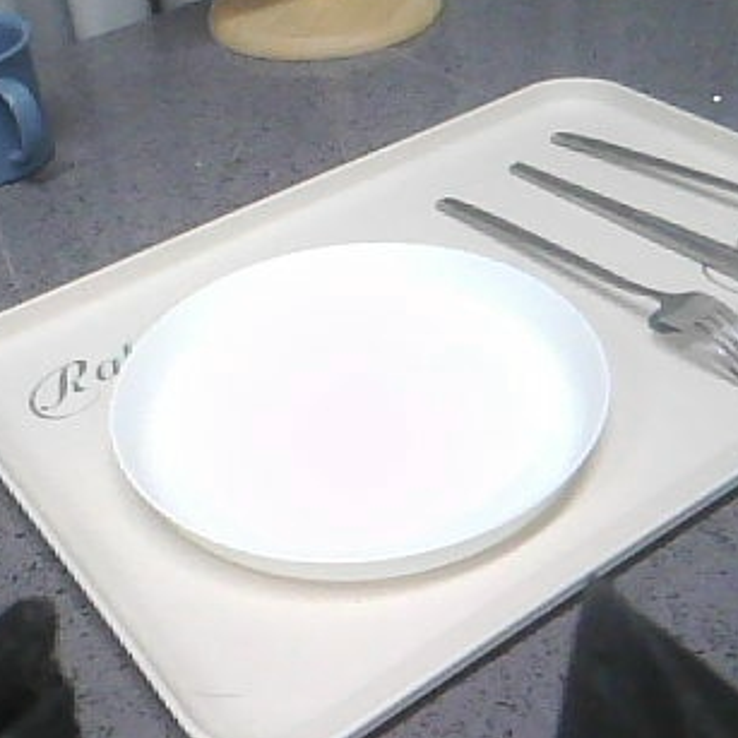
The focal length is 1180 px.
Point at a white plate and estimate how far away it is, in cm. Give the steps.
Position in the image: (347, 409)
Endpoints: (111, 412), (604, 412)
Size in the image = 604 − 111 = 493 px
Real size ≈ 18.0 cm
Depth = focal length × real size / size in the image = 1180 × 18.0 / 493 = 43.1 cm
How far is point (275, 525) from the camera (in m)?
0.406
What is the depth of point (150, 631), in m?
0.380
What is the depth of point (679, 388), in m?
0.444
